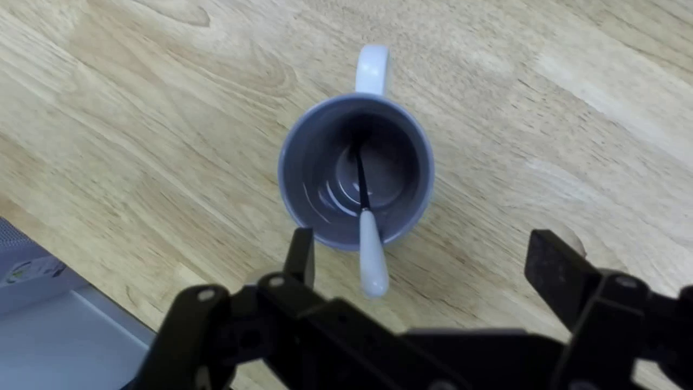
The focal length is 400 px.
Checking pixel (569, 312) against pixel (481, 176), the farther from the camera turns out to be pixel (481, 176).
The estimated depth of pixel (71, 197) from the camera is 0.374 m.
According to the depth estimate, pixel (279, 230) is 0.349 m from the camera.
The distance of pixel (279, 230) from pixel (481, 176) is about 0.177 m.
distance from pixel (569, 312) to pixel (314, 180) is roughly 0.175 m
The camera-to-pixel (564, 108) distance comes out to 0.313 m.
